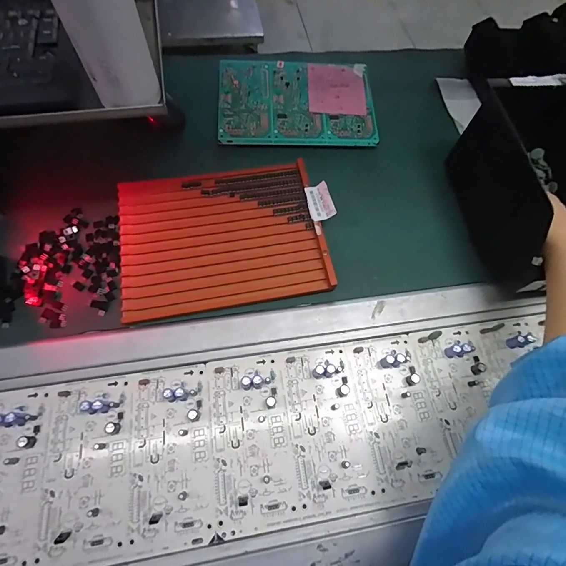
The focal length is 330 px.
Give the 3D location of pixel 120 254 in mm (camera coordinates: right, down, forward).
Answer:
(-186, -32, 382)

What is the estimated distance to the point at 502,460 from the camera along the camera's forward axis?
0.211 m

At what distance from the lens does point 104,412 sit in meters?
0.325

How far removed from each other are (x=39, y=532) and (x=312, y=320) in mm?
309

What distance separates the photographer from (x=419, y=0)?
1756mm

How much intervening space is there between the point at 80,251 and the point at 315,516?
1.223ft

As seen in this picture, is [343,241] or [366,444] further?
[343,241]

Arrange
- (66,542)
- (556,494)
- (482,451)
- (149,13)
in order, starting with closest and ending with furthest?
(556,494) → (482,451) → (66,542) → (149,13)

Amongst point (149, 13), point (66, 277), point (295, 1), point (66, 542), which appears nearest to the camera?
point (66, 542)

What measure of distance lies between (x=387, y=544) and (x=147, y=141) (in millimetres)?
548

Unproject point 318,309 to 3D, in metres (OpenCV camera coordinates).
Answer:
(0.041, 0.031, 0.383)

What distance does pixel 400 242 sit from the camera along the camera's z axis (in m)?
0.438

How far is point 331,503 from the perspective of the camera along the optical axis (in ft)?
1.014

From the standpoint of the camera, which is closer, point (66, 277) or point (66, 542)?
point (66, 542)

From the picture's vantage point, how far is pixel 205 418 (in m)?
0.332

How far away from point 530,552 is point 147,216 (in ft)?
1.416

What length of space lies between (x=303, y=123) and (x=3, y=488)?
521 mm

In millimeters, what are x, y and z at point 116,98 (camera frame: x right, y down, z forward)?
(-134, -148, 268)

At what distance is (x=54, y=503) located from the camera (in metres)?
0.293

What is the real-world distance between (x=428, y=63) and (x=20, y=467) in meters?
0.752

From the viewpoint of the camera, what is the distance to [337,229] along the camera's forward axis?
0.424 m

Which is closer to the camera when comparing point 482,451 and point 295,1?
point 482,451

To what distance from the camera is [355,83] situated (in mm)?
489
